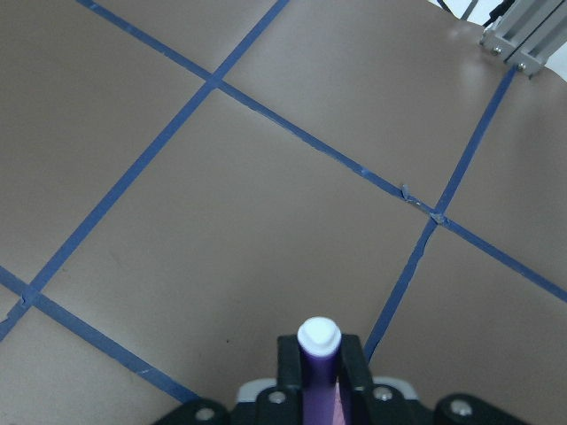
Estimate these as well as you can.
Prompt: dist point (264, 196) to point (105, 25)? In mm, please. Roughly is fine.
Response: 229 mm

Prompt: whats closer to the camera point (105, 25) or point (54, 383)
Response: point (54, 383)

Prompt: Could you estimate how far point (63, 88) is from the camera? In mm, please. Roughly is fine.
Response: 366 mm

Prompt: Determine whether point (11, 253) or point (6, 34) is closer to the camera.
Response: point (11, 253)

